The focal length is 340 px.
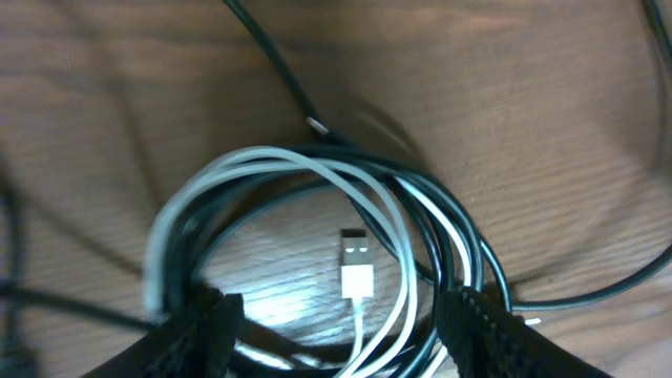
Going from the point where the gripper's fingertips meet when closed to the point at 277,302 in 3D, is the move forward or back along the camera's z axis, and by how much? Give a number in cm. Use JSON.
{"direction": "forward", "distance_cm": 5.3}

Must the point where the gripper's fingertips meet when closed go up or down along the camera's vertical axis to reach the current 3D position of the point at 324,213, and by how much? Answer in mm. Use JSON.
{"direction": "up", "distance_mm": 23}

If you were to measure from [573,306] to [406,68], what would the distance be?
0.142m

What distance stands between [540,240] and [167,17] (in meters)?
0.194

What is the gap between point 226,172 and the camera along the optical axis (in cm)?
12.9

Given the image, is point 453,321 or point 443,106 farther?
point 443,106

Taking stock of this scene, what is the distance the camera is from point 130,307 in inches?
5.48

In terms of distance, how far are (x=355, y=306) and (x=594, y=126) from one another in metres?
0.146

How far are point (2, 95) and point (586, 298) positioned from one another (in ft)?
0.885

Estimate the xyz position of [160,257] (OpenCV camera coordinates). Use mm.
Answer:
(-70, 27, 133)

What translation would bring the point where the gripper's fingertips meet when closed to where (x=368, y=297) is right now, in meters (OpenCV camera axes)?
(0.014, 0.015, 0.059)

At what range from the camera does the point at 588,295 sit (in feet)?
0.557

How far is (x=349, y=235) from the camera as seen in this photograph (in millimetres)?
152

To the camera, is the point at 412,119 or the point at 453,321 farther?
the point at 412,119

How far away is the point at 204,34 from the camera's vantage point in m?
0.137

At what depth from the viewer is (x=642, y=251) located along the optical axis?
0.176 m

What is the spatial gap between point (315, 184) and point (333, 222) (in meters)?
0.019

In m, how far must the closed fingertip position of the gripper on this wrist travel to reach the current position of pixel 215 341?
0.032

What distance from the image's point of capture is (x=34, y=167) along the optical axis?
13.1 centimetres

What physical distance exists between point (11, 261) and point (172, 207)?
6.6 centimetres

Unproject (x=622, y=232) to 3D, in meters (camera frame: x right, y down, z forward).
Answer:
(0.146, 0.022, 0.173)

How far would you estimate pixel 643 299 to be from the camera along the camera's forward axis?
0.581 ft

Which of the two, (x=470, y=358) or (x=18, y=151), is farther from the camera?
(x=18, y=151)

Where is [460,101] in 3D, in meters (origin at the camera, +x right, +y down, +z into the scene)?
(0.056, -0.040, 0.156)

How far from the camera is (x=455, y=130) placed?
156mm
